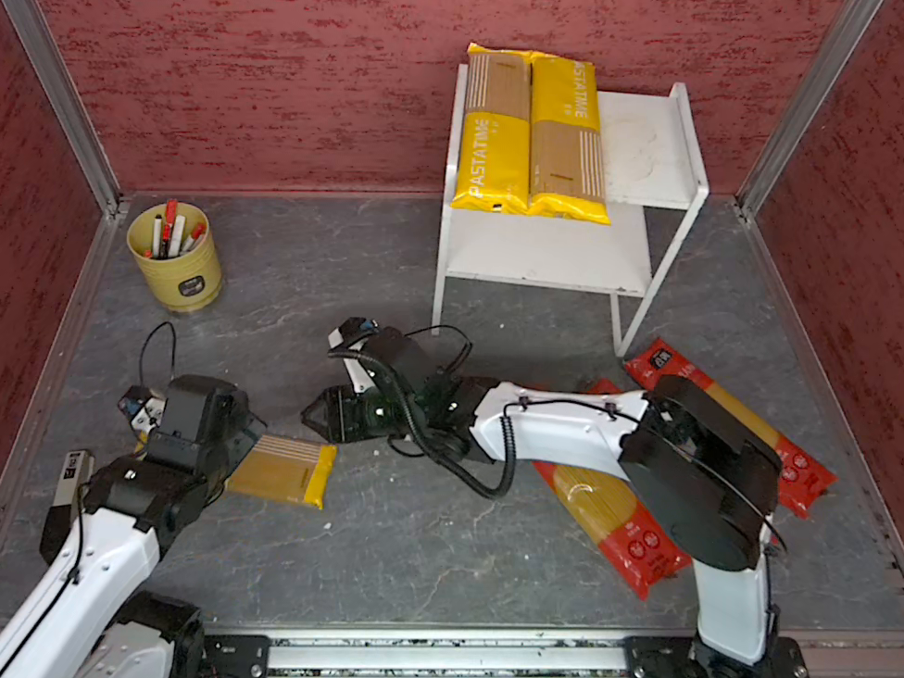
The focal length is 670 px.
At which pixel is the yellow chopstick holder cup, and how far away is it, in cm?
(173, 245), 102.2 cm
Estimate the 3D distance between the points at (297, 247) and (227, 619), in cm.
58.2
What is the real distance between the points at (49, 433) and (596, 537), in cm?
75.5
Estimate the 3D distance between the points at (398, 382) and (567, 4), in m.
0.610
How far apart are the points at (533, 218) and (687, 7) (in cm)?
48.3
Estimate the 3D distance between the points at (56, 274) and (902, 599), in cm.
127.7
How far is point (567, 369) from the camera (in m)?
1.014
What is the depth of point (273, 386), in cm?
99.4
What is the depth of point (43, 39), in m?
1.002
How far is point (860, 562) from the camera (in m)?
0.843
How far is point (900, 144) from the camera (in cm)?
90.6
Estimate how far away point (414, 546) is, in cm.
84.8
